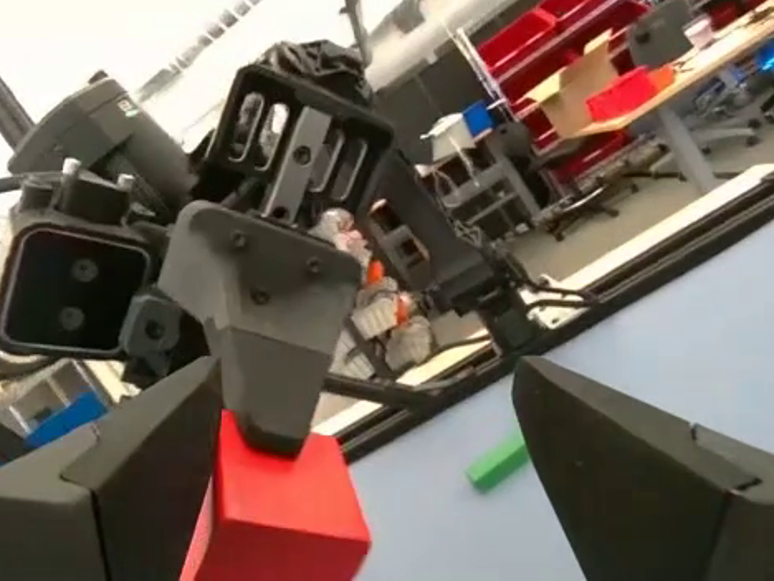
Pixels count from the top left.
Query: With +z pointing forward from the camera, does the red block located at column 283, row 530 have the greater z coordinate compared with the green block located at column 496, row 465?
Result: No
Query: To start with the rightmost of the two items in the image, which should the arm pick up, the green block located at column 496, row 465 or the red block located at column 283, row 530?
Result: The green block
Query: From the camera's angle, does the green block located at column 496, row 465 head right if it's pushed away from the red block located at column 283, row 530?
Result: Yes
